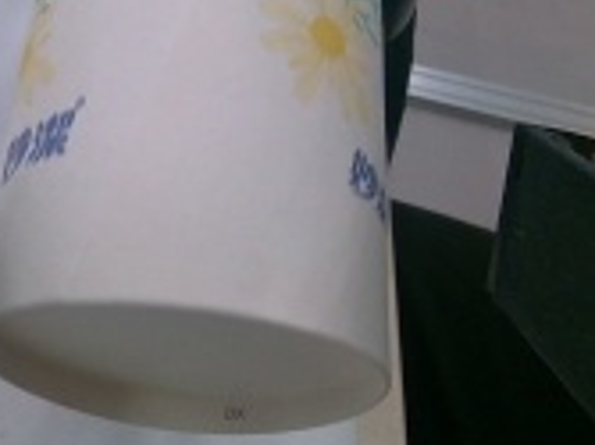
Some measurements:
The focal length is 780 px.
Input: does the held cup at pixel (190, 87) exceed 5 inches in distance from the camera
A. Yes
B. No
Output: B.
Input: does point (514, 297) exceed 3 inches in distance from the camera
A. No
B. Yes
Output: B.
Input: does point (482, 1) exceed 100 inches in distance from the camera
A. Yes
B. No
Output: B.
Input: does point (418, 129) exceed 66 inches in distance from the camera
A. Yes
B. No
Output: B.
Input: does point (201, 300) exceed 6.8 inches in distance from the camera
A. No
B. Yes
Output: A.
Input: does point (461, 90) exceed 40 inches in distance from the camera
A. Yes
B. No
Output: A.
